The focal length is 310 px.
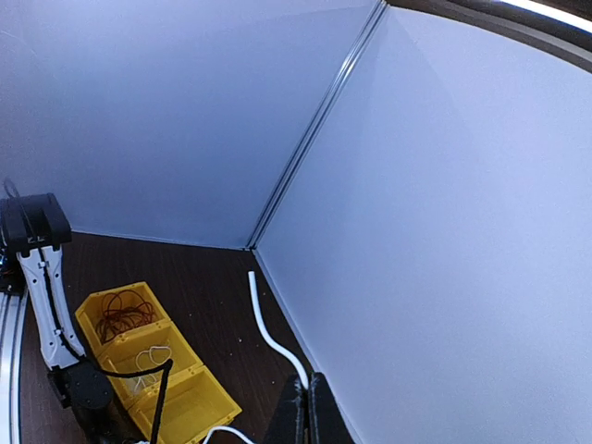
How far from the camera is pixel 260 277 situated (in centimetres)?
101.1

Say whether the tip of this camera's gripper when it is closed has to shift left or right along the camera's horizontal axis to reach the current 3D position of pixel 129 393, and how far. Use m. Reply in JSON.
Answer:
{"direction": "left", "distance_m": 0.312}

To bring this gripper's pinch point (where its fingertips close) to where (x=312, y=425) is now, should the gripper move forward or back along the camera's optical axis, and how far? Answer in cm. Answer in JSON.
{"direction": "back", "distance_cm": 2.5}

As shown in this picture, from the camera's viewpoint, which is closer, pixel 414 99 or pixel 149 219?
pixel 414 99

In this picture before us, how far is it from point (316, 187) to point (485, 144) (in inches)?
19.79

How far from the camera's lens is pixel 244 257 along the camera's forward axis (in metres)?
1.053

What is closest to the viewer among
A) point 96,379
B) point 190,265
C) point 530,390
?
point 96,379

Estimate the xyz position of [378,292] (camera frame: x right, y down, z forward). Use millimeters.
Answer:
(182, 169, 705)

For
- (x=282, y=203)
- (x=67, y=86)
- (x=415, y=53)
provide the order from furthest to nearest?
(x=282, y=203) → (x=415, y=53) → (x=67, y=86)

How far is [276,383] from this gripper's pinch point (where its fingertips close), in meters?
0.695

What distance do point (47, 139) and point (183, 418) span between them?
73.0 cm

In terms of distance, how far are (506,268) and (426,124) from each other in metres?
0.362

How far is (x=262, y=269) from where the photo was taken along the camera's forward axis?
105.0cm

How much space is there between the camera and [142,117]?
702 millimetres

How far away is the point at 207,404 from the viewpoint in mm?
557

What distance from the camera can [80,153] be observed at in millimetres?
669

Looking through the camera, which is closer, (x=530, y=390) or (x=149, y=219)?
(x=530, y=390)

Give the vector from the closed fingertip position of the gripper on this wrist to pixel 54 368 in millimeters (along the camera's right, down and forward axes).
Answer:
(-344, 152, 216)

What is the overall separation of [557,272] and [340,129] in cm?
66.7

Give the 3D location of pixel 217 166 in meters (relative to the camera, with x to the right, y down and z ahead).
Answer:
(-0.245, -0.157, 0.902)

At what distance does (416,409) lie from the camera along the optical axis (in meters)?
0.566

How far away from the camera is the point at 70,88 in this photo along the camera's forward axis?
561 mm

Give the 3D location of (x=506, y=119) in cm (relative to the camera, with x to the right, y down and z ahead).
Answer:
(40.6, -19.8, 50.5)

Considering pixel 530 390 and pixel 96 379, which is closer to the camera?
pixel 96 379

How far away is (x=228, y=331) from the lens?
2.500 feet

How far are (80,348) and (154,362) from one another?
0.849ft

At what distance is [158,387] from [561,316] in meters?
0.715
